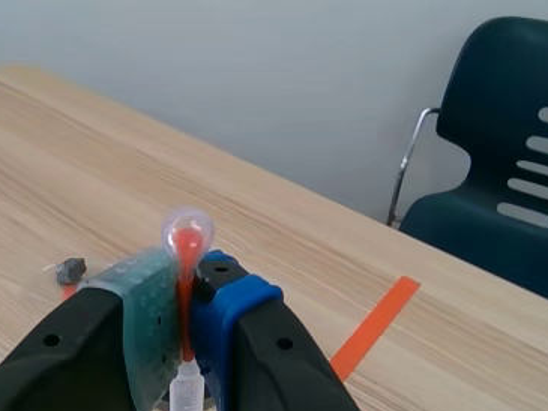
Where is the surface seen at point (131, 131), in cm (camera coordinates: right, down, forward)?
(-18.0, -9.3, 74.3)

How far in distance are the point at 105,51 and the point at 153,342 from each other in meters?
1.079

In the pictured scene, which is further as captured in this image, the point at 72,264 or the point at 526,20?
the point at 526,20

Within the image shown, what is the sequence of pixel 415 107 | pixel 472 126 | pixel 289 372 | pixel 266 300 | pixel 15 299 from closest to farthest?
1. pixel 289 372
2. pixel 266 300
3. pixel 15 299
4. pixel 472 126
5. pixel 415 107

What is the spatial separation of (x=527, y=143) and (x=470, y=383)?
0.746 meters

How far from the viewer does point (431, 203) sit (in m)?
1.196

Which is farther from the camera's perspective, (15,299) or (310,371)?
(15,299)

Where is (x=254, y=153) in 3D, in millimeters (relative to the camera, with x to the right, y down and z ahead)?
(-43, -107, 1255)

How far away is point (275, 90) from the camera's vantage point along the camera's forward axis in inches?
46.13

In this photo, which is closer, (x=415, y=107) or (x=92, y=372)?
(x=92, y=372)

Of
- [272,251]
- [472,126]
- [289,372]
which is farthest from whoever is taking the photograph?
[472,126]

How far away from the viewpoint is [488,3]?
1094 millimetres

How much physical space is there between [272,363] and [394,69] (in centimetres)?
113.6

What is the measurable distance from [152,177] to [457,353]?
1.215 feet

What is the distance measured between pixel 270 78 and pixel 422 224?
40.6cm

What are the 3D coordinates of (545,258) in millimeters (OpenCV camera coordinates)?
(505, 101, 1112)

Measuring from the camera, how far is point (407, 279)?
1.875 ft

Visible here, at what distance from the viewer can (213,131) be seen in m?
1.217

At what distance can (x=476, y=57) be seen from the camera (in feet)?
3.421

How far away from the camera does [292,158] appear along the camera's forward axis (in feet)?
4.157

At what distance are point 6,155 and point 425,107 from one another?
827 mm

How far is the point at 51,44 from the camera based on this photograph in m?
1.085

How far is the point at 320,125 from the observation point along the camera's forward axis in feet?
4.013
